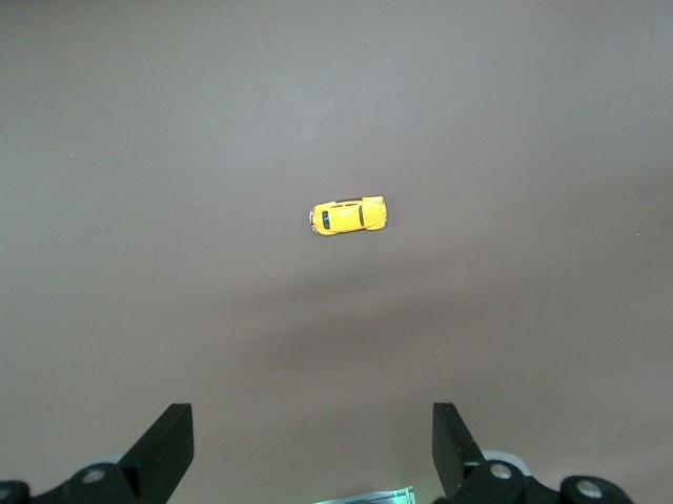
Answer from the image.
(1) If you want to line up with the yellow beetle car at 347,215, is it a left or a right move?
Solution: right
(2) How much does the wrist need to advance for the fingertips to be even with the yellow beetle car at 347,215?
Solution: 413 mm
